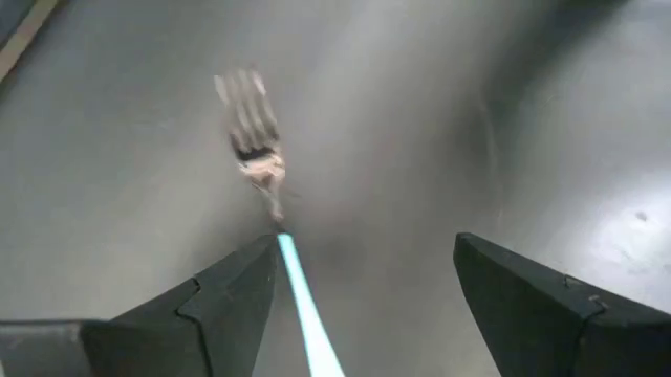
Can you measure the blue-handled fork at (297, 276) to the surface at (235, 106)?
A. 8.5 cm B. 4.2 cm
A
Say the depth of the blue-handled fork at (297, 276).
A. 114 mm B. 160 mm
B
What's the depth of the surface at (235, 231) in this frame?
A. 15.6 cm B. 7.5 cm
A
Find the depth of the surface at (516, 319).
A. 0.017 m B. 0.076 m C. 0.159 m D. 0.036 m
B
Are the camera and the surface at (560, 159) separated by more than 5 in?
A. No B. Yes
B
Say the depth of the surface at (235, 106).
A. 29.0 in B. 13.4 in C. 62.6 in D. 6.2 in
D
